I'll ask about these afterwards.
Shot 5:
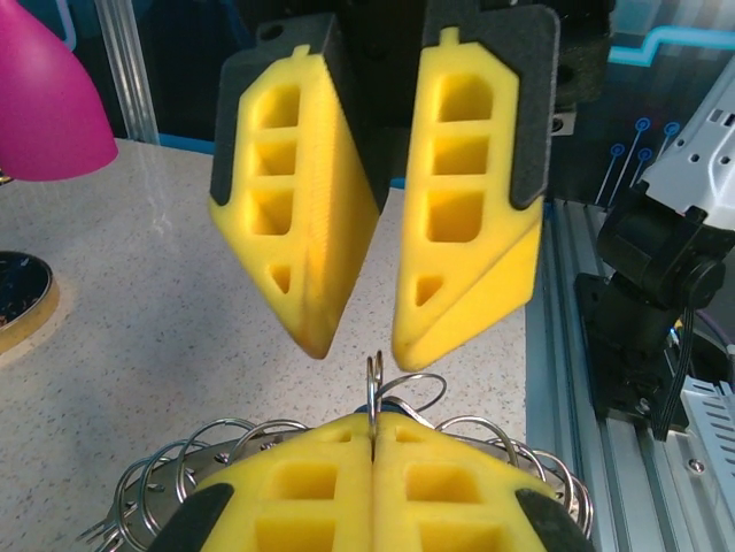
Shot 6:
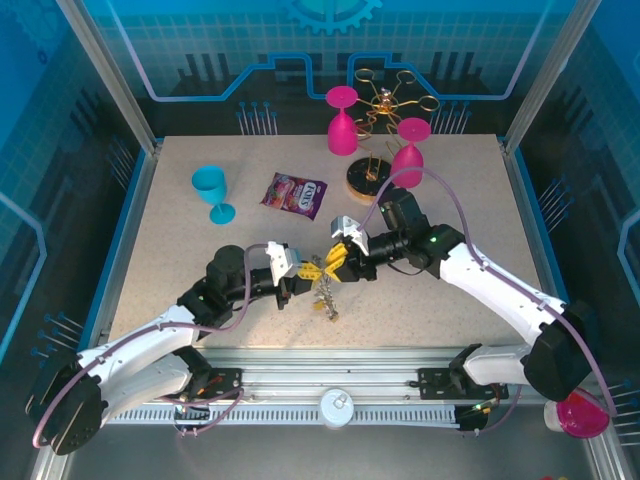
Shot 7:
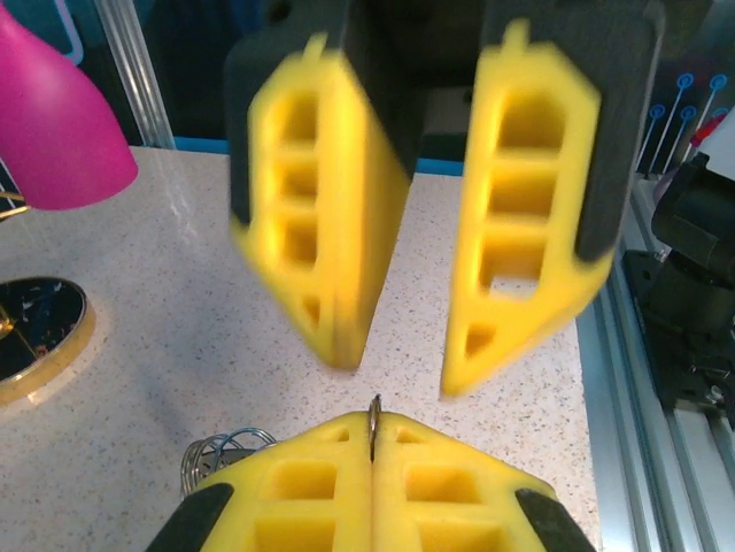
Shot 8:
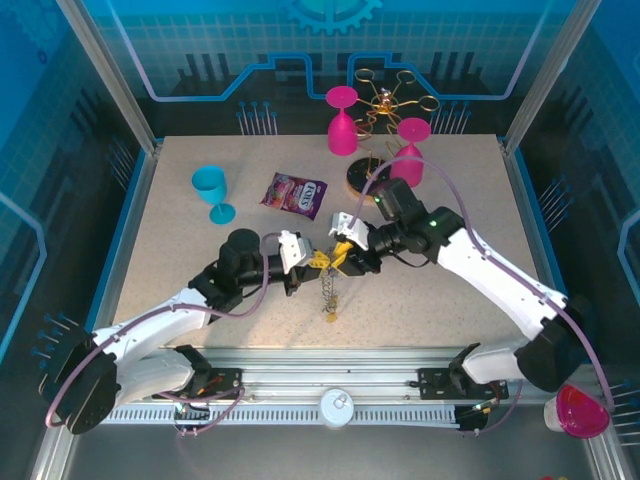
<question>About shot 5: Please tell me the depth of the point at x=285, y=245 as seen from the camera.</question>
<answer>3.6 inches</answer>
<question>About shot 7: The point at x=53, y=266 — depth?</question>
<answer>19.6 inches</answer>
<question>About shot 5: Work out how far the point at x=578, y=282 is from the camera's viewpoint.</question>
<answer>19.7 inches</answer>
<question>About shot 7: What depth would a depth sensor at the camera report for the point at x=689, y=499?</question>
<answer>11.2 inches</answer>
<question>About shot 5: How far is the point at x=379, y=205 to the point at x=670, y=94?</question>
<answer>24.2 inches</answer>
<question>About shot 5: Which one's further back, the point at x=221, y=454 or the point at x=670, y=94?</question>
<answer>The point at x=670, y=94</answer>
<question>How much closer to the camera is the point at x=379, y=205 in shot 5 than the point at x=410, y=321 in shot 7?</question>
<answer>10.7 inches</answer>
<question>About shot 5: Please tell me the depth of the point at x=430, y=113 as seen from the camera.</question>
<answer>3.4 inches</answer>
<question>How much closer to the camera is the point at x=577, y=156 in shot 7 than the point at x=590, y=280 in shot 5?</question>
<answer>17.1 inches</answer>
